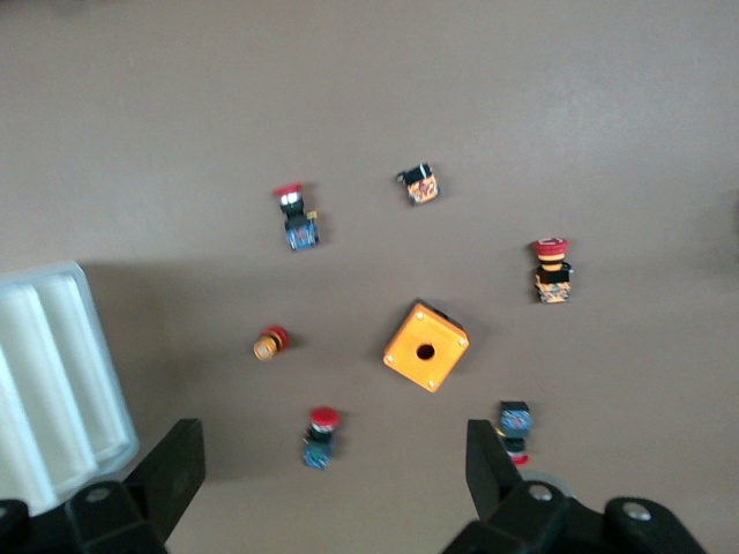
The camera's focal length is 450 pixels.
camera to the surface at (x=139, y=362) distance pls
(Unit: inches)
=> 24.8
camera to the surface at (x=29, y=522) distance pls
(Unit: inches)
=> 3.9
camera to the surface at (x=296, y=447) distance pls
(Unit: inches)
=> 25.0
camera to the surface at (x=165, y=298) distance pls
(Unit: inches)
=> 23.8
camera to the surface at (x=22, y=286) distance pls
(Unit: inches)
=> 20.3
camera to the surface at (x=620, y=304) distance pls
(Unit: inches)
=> 21.8
